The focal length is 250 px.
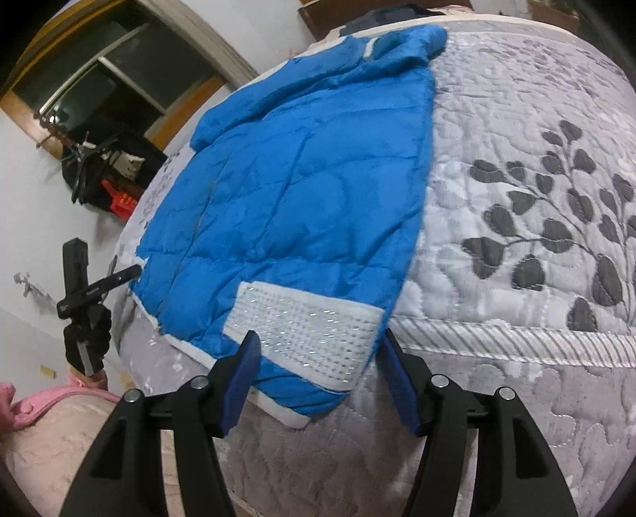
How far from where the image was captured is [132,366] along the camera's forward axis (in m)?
0.23

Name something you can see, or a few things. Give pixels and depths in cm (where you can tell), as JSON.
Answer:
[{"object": "pink sleeve", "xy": [47, 402]}, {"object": "matching white band", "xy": [306, 325]}, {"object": "jacket", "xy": [301, 179], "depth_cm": 17.0}, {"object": "window", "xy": [99, 80]}]

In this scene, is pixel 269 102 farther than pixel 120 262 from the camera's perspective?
No

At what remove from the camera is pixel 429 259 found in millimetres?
114

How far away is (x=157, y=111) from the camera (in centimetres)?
129.0

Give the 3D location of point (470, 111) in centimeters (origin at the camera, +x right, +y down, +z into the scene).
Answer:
(12.0, -12.6, 13.5)

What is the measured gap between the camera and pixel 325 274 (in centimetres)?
13.0

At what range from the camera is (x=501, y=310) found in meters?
0.09

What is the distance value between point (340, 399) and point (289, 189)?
142 millimetres

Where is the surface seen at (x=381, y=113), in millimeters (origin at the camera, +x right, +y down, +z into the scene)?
(50, -122, 159)

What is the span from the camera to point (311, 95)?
23.4cm

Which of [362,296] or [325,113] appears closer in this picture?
[362,296]

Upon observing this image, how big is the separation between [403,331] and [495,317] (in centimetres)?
4.5

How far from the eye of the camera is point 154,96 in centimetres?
122.0

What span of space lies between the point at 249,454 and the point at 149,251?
0.32m

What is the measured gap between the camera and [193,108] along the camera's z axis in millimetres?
1491

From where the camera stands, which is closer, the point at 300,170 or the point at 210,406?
the point at 210,406

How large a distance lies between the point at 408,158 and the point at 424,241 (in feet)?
0.18
